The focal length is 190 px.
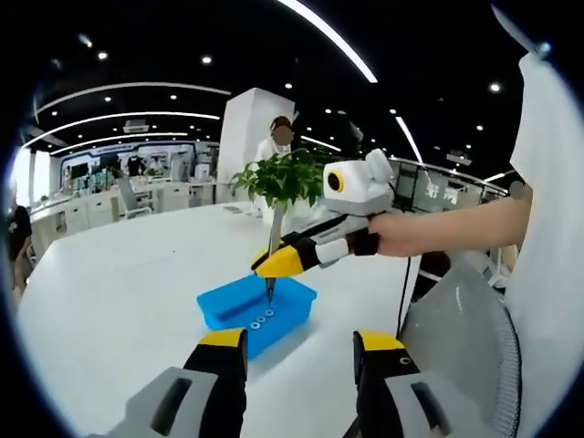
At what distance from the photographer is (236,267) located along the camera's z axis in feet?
1.529

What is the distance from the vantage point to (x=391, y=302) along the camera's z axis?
0.391 metres

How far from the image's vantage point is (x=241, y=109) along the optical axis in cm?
261.9

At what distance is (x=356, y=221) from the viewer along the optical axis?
0.207 metres

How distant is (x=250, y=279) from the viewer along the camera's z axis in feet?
1.124

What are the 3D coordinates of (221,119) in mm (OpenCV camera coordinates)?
(-2003, -2918, 3764)

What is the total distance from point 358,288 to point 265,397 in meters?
0.328

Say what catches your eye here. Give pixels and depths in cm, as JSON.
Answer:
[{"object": "container", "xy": [224, 309], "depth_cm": 30.1}, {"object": "potted plant", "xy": [284, 178], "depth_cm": 67.0}]

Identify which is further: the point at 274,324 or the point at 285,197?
the point at 285,197

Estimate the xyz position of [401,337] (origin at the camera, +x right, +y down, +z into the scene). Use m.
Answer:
(0.187, 0.187, 0.294)

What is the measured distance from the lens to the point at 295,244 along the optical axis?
0.207 m

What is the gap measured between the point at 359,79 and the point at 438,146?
2896mm

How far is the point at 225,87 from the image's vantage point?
8.249 ft

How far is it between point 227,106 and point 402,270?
3.928 metres

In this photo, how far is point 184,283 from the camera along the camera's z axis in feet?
1.197

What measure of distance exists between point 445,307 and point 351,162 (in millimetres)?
296

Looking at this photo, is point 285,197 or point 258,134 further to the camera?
point 258,134

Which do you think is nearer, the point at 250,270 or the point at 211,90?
the point at 250,270
